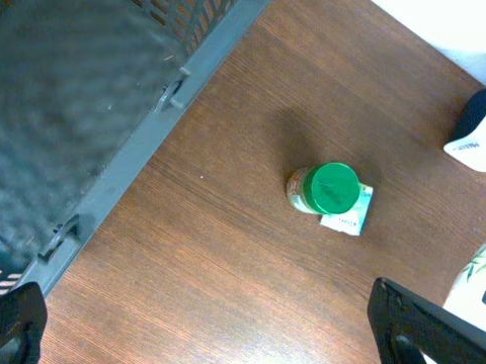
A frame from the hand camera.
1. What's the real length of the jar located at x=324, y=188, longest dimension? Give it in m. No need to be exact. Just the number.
0.10
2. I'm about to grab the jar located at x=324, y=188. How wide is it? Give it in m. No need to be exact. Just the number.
0.06
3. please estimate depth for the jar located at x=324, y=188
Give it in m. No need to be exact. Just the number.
0.41
